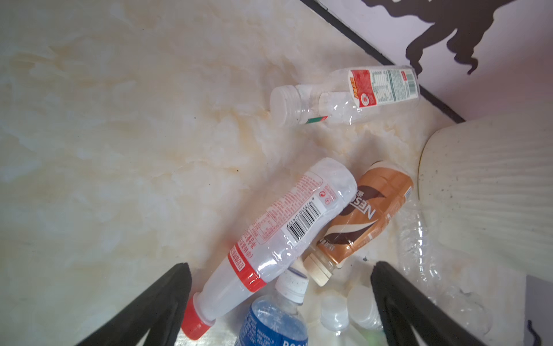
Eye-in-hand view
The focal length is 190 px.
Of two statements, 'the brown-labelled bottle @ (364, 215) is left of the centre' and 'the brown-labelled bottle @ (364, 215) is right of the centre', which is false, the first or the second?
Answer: the first
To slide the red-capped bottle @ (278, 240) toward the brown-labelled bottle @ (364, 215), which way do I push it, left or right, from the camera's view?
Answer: right
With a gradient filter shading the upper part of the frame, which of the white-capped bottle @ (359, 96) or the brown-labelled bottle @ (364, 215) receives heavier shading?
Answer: the white-capped bottle
